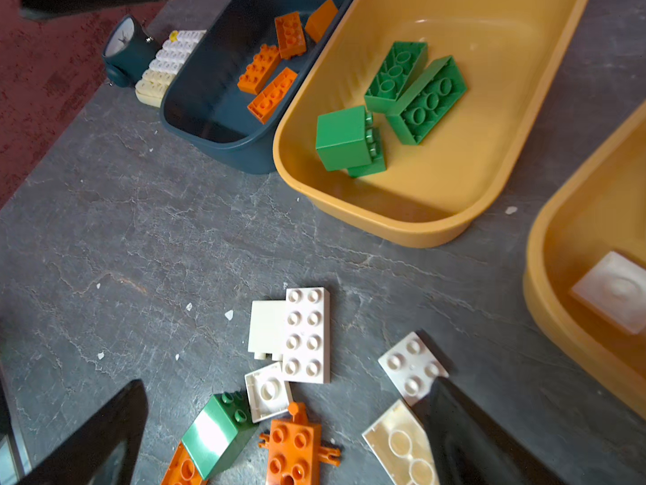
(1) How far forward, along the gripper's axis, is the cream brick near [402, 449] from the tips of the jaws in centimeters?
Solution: about 4cm
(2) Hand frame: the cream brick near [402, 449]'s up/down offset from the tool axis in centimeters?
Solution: down 10cm
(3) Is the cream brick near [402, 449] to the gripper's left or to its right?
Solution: right
